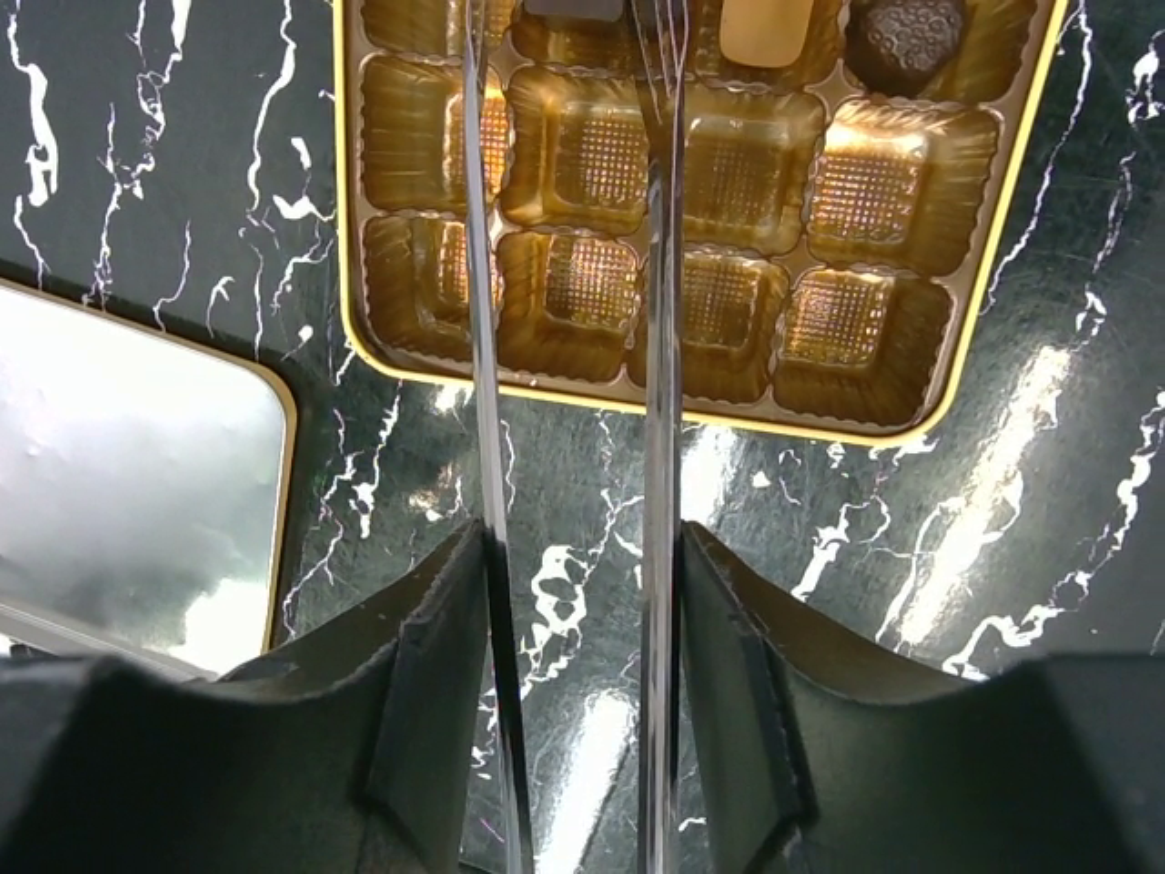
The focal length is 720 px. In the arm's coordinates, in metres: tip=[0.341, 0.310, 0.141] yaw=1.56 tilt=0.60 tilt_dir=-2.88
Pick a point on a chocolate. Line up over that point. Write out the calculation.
Chocolate: pixel (900, 40)
Going straight down, the gripper lands at: (647, 399)
Gap right in the image ≈ 0.072 m
Gap up in the image ≈ 0.111 m
Image right, in the arm's axes = (cos(yaw), sin(yaw)) = (cos(1.56), sin(1.56)) = (0.011, 1.000)
Image up, in the arm's axes = (-sin(yaw), cos(yaw)) = (-1.000, 0.011)
Move = gap right × image right + gap up × image up = 0.072 × (0.011, 1.000) + 0.111 × (-1.000, 0.011) = (-0.110, 0.073) m
Goal = tip + move = (0.341, 0.310) + (-0.110, 0.073) = (0.231, 0.383) m
Distance to move = √((-0.110)² + 0.073²) = 0.132 m
Lined up before the move (within 0.02 m)? 0.132 ≥ 0.02, so no
